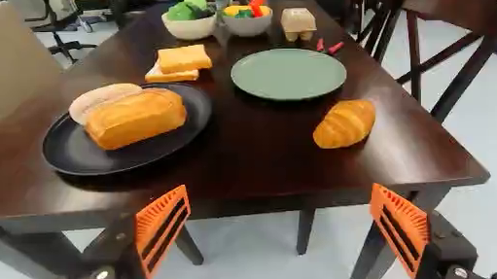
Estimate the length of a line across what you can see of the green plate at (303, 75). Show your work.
Actual size ≈ 25.0 cm
Opposite edges: (230, 75), (346, 75)
Size in pixels = 346 - 230 = 116 px
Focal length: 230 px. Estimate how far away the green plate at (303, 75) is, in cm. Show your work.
Distance from the camera = focal length * actual size / size in pixels = 230 * 25.0 / 116 = 49.6 cm
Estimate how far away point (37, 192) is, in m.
0.287
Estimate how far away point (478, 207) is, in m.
1.118
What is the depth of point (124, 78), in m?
0.532
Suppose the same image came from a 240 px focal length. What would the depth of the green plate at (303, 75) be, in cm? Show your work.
Distance from the camera = focal length * actual size / size in pixels = 240 * 25.0 / 116 = 51.7 cm
